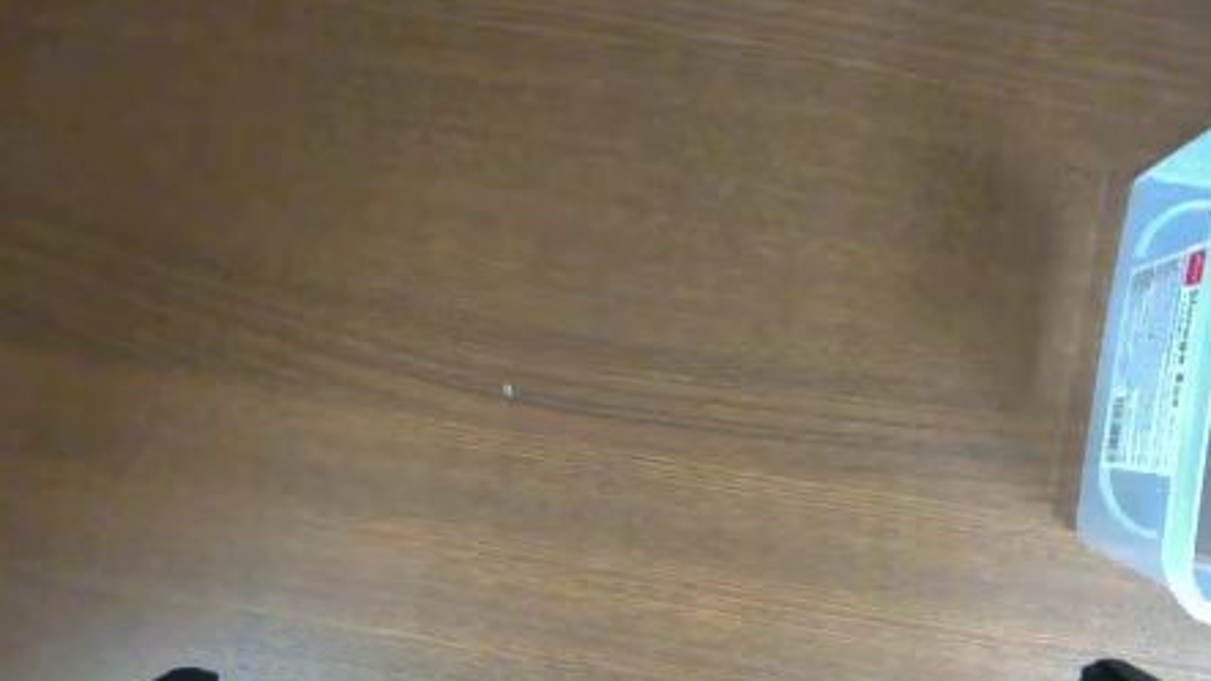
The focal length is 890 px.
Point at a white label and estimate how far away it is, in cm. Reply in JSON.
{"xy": [1149, 386], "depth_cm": 31.7}
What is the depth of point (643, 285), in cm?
39.0
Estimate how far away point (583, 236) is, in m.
0.391
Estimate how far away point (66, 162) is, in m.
0.400
